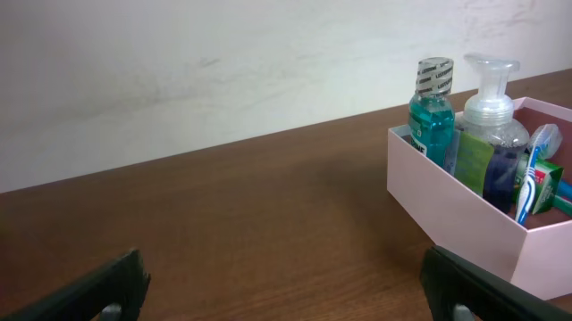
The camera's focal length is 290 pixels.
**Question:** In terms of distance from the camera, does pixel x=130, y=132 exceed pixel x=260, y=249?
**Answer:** yes

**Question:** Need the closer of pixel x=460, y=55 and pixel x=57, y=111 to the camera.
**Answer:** pixel x=57, y=111

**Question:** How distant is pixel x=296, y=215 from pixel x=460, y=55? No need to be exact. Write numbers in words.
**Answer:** fifty-three centimetres

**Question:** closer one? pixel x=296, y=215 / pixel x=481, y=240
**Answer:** pixel x=481, y=240

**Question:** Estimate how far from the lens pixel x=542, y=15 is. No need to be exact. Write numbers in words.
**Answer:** sixty-two centimetres

